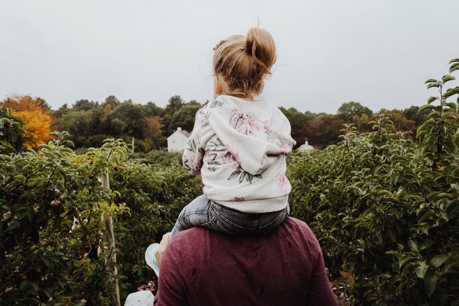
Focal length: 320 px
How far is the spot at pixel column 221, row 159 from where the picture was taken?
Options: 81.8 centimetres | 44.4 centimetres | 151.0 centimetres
81.8 centimetres
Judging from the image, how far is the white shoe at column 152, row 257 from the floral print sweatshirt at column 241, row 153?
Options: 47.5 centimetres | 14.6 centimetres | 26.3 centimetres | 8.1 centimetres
47.5 centimetres
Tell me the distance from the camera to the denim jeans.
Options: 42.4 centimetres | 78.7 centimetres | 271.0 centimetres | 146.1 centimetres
78.7 centimetres
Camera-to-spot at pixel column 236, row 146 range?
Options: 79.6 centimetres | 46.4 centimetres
79.6 centimetres
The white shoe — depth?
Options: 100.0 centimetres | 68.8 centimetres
100.0 centimetres
